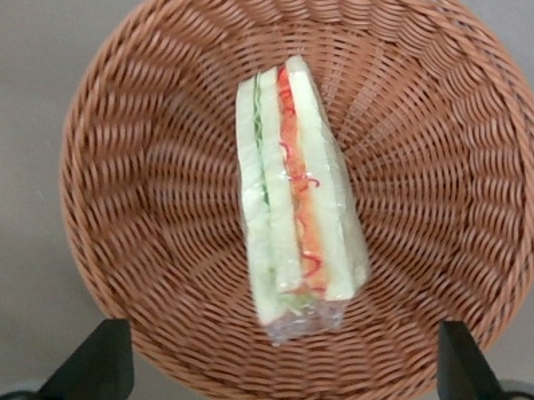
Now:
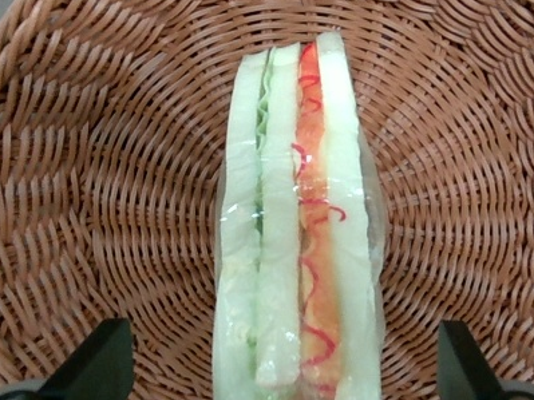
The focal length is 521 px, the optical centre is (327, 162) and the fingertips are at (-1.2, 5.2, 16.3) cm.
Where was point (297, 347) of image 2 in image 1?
[298, 267]
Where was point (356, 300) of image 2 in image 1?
[330, 234]
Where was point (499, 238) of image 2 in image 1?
[450, 177]
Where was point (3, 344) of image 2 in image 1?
[102, 275]
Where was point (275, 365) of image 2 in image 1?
[285, 280]
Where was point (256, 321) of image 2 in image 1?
[272, 257]
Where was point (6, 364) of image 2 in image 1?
[105, 289]
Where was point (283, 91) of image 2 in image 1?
[269, 105]
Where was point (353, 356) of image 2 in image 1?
[333, 267]
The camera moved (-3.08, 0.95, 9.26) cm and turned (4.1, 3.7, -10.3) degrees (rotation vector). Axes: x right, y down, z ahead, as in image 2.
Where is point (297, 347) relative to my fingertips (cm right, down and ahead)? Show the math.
In image 1: (298, 267)
Lens distortion: small
Corrected for the turn = (298, 267) rotated by (-4.1, -3.7, 10.3) degrees = (241, 297)
Disparity in x = 241 - 297 = -56 px
Pixels from centre = 241 - 327 = -86 px
Depth = (focal length * move right - pixels from centre * move ahead) / disparity = (521 * (-3.08) - (-86) * 9.26) / (-56) = (-1604.68 - (-796.36)) / (-56) = -808.32 / (-56) = 14.4 cm
Right of the camera = (x - centre x) * depth / focal length = (297 - 327) * 14.4 / 521 = -0.8 cm
Down from the camera = (y - centre y) * depth / focal length = (347 - 162) * 14.4 / 521 = 5.1 cm
From the fingertips = (right, down, depth) - fingertips = (-0.8, 5.1, 14.4) - (-1.2, 5.2, 16.3) = (0.4, -0.1, -1.9) cm
Is that point where the fingertips would close? yes
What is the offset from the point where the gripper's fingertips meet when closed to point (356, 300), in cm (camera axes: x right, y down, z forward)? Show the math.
In image 1: (330, 234)
Lens distortion: small
Corrected for the turn = (330, 234) rotated by (-4.1, -3.7, 10.3) degrees = (280, 269)
Disparity in x = 280 - 356 = -76 px
Pixels from centre = 280 - 327 = -47 px
Depth = (focal length * move right - pixels from centre * move ahead) / disparity = (521 * (-3.08) - (-47) * 9.26) / (-76) = (-1604.68 - (-435.22)) / (-76) = -1169.46 / (-76) = 15.4 cm
Right of the camera = (x - centre x) * depth / focal length = (356 - 327) * 15.4 / 521 = 0.9 cm
Down from the camera = (y - centre y) * depth / focal length = (300 - 162) * 15.4 / 521 = 4.1 cm
From the fingertips = (right, down, depth) - fingertips = (0.9, 4.1, 15.4) - (-1.2, 5.2, 16.3) = (2.1, -1.1, -0.9) cm
Is that point where the fingertips would close? maybe
